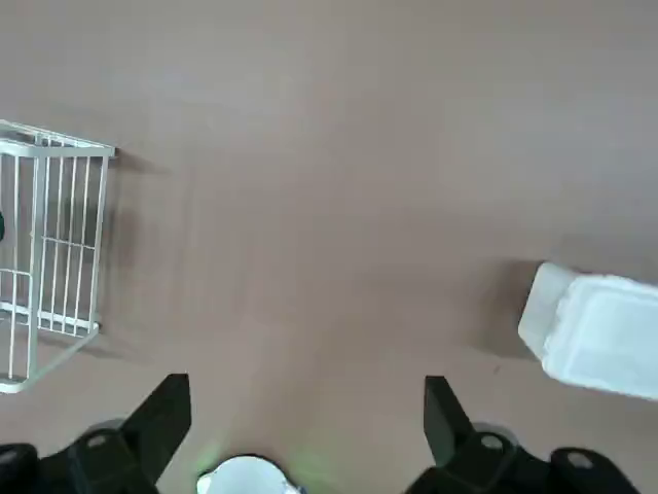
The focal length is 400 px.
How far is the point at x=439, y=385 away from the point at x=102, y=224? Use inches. 25.4 in
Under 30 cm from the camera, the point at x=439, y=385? Yes
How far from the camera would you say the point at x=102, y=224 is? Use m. 0.627 m
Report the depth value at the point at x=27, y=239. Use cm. 63.5 cm
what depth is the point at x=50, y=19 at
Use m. 0.557 m
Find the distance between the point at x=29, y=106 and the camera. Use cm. 58.7 cm
